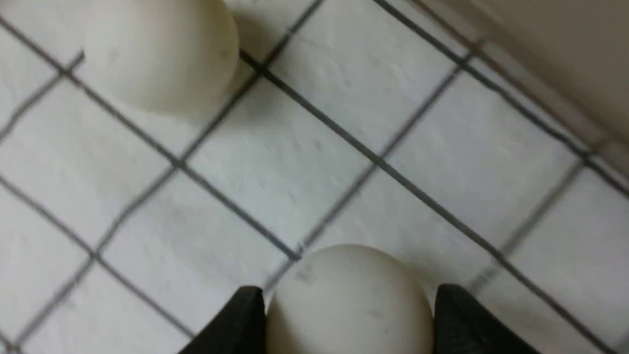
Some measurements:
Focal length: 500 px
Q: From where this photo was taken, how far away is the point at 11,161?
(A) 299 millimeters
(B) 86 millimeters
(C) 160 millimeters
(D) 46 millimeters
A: (C)
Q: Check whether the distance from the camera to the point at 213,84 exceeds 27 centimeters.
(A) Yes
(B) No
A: (B)
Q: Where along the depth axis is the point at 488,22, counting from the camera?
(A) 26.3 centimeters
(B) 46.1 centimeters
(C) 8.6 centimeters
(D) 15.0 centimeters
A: (D)
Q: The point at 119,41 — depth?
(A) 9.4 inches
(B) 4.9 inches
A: (B)
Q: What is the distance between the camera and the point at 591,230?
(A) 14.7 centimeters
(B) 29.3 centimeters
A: (A)
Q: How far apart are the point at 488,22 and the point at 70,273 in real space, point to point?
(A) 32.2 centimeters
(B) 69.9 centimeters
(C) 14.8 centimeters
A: (C)
